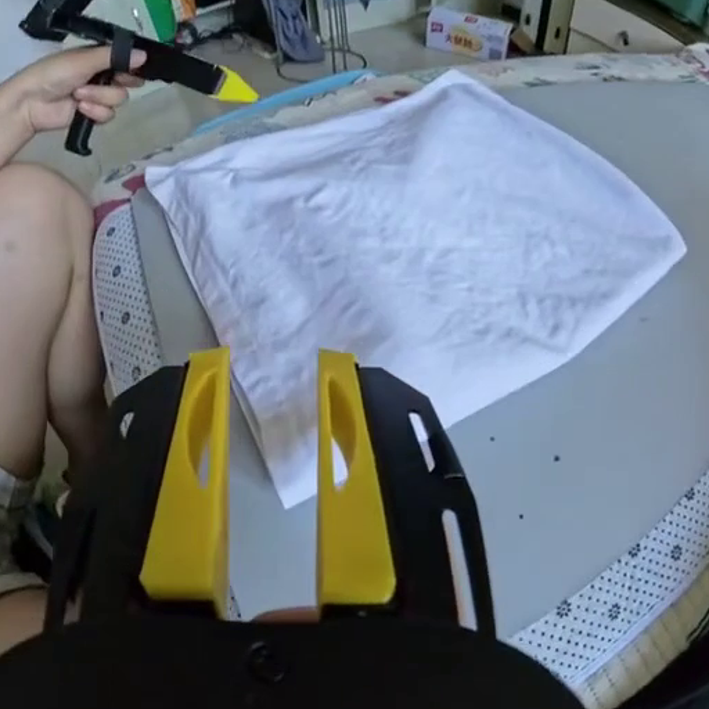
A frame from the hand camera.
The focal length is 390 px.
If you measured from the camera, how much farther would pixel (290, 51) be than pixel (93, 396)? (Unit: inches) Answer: 59.8 inches.
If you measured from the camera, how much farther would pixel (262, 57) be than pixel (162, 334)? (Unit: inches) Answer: 75.1 inches.
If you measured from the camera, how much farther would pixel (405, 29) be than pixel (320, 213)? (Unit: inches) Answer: 80.8 inches.
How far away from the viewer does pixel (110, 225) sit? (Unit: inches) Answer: 18.9 inches.
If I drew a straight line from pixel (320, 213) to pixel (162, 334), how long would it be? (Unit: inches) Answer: 8.7 inches.
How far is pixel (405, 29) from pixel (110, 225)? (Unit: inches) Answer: 124.1 inches.
